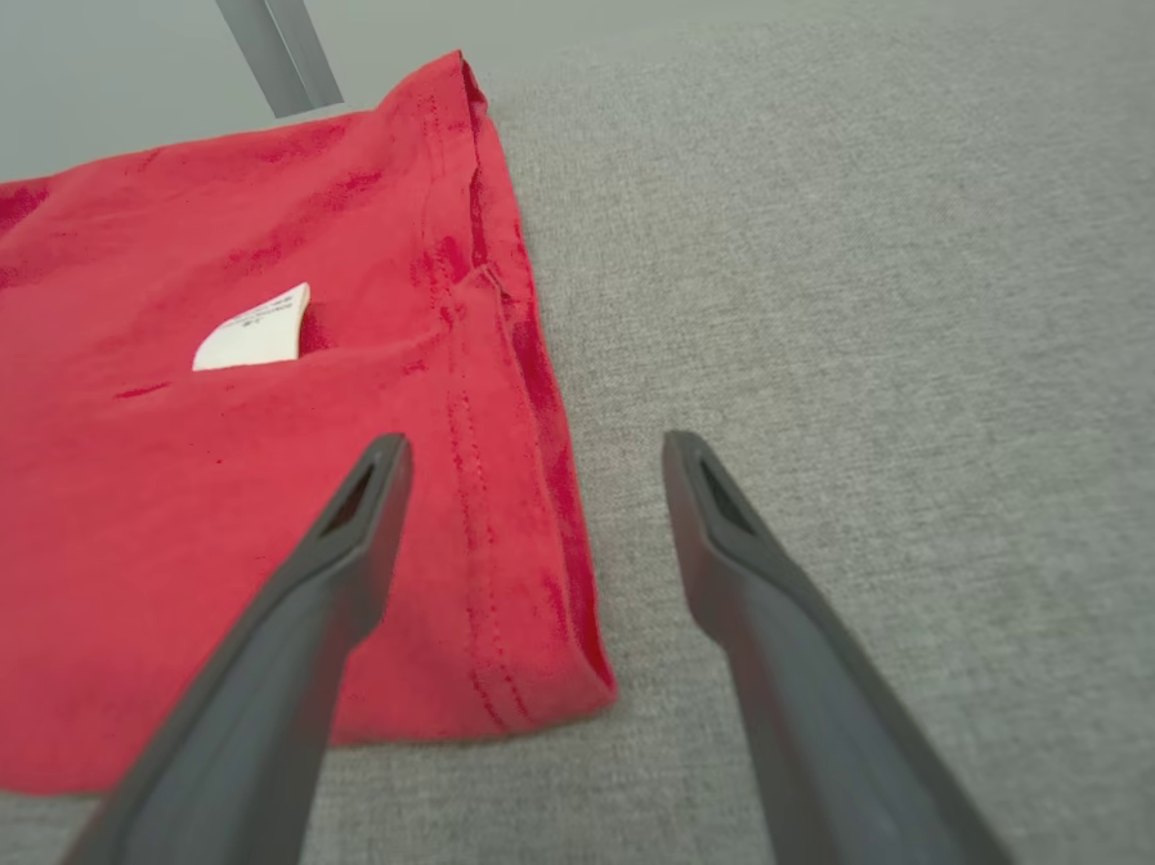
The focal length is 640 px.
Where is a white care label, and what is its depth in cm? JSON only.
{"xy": [258, 339], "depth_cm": 16.9}
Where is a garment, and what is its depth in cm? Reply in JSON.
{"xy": [5, 502], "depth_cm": 15.1}
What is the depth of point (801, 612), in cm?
7.2
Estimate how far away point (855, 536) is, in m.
0.118
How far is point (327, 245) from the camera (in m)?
0.208
